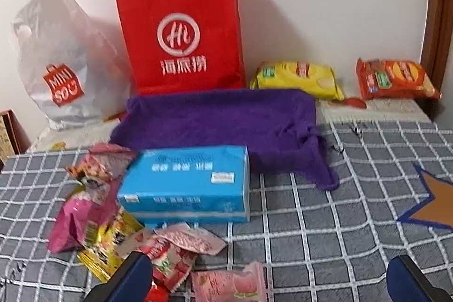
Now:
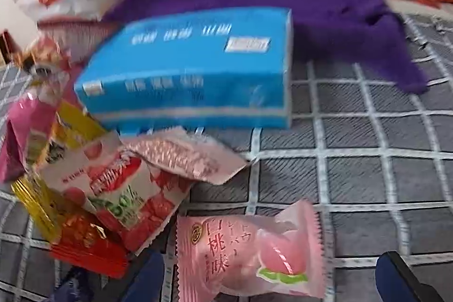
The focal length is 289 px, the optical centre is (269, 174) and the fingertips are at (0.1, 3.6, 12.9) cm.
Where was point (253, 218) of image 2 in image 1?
[230, 271]
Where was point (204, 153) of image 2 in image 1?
[203, 239]
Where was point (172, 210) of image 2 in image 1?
[189, 269]
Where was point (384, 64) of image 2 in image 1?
[309, 173]
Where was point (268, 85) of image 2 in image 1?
[235, 201]
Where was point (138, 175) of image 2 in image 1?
[170, 251]
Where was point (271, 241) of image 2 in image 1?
[239, 279]
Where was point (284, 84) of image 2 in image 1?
[244, 199]
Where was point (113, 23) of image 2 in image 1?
[135, 151]
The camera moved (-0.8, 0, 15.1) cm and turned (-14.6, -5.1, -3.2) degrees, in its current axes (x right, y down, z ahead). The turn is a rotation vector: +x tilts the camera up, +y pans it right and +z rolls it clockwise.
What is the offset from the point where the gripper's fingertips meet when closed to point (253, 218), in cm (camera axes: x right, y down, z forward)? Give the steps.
In image 1: (230, 271)
Lens distortion: too large to triangulate
Depth ≈ 14.2 cm
Right of the camera = (x - centre x) * depth / focal length = (253 - 269) * 14.2 / 289 = -0.8 cm
Down from the camera = (y - centre y) * depth / focal length = (218 - 174) * 14.2 / 289 = 2.2 cm
Offset = (right, down, depth) - fingertips = (-0.8, 2.2, 14.2) - (0.1, 3.6, 12.9) = (-0.9, -1.4, 1.3) cm
Would the fingertips close on that exact spot? no
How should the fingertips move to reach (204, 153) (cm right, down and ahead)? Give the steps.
In image 1: (203, 239)
Lens distortion: too large to triangulate
Depth ≈ 15.9 cm
Right of the camera = (x - centre x) * depth / focal length = (204 - 269) * 15.9 / 289 = -3.6 cm
Down from the camera = (y - centre y) * depth / focal length = (153 - 174) * 15.9 / 289 = -1.2 cm
Offset = (right, down, depth) - fingertips = (-3.6, -1.2, 15.9) - (0.1, 3.6, 12.9) = (-3.7, -4.8, 3.0) cm
Would the fingertips close on that exact spot? no
